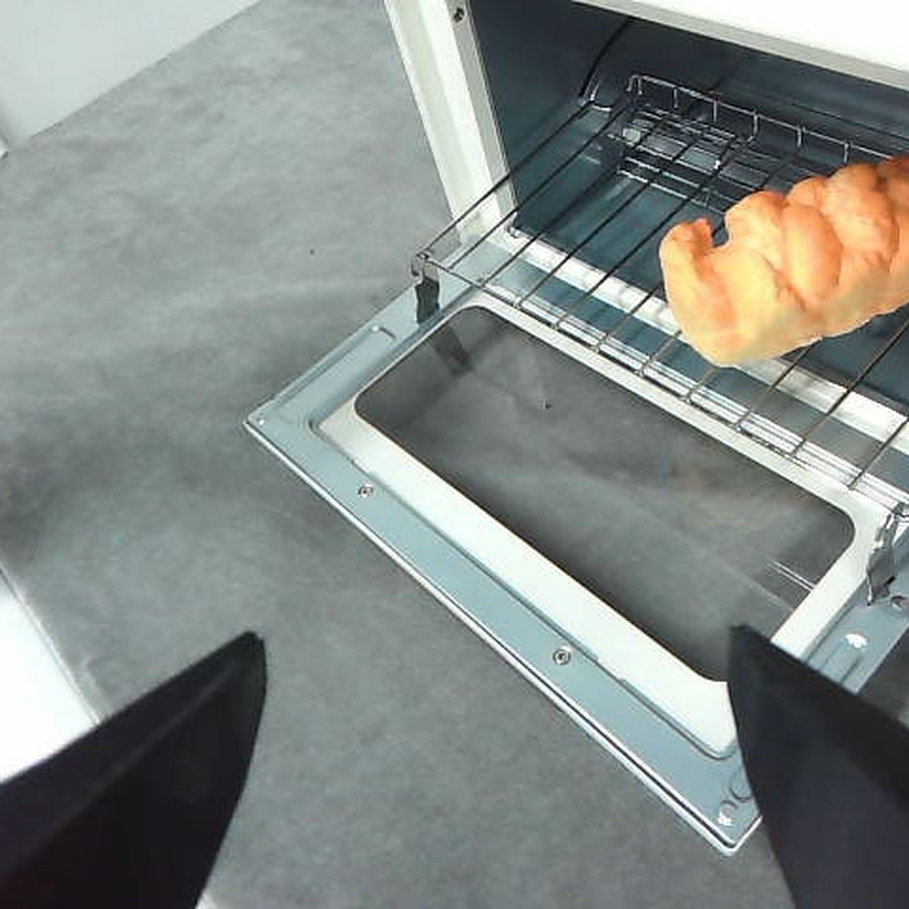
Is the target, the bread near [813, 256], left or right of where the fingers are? right
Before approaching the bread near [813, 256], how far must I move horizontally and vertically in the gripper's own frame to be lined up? 11.3 centimetres to the right; 2.7 centimetres up
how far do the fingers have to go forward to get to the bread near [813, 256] 20.4 centimetres
